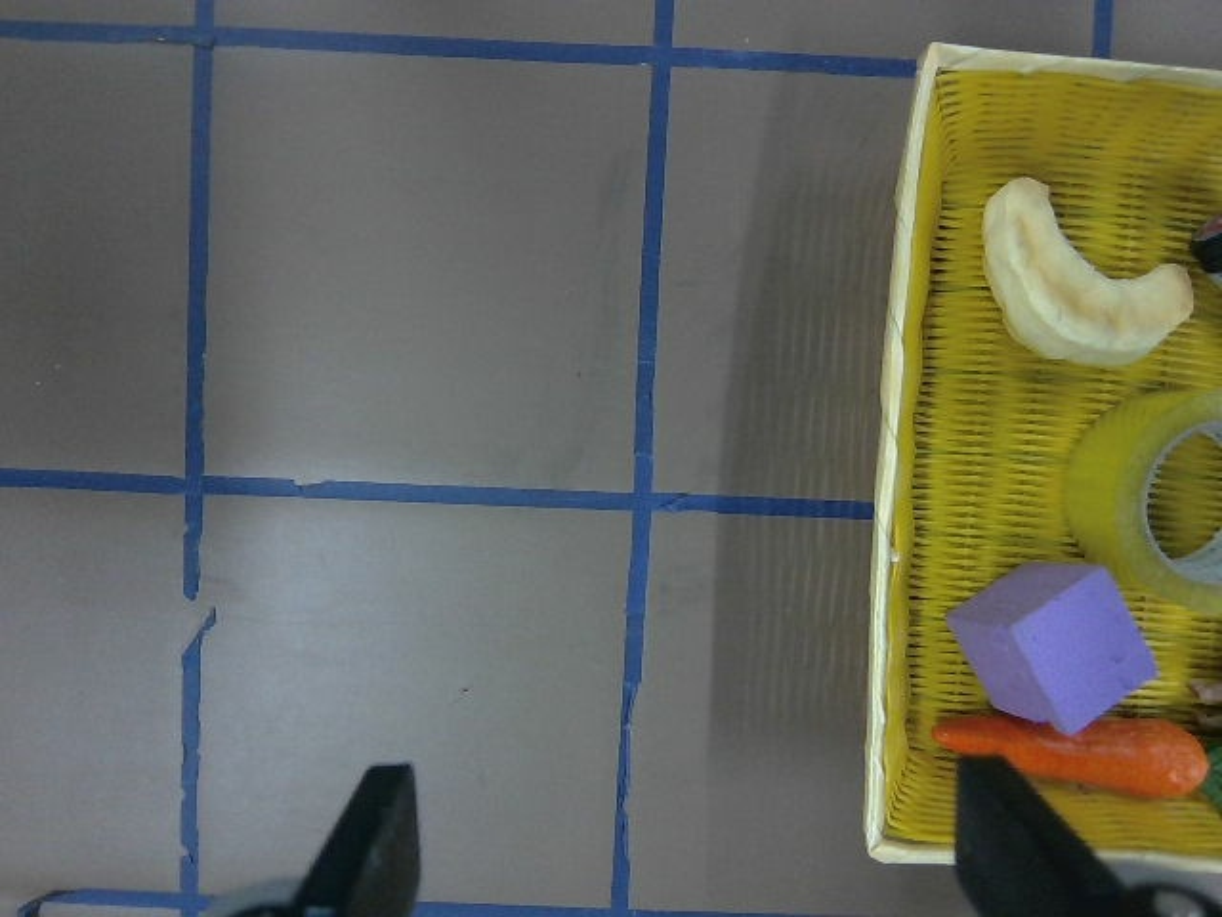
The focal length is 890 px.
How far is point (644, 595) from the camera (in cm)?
48.8
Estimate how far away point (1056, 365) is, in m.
0.475
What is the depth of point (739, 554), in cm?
48.7
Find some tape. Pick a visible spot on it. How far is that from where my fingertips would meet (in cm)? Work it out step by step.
Where the fingertips would meet: at (680, 780), depth ≈ 16.0 cm
Tape: at (1117, 459), depth ≈ 44.0 cm
Forward = object depth − fingertip depth = 44.0 − 16.0 = 28.0 cm
Right of the fingertips ≈ 23.9 cm
Down from the fingertips ≈ -5.9 cm
Distance = √(forward² + right² + down²) = √(28.0² + 23.9² + (-5.9)²) = 37.3 cm
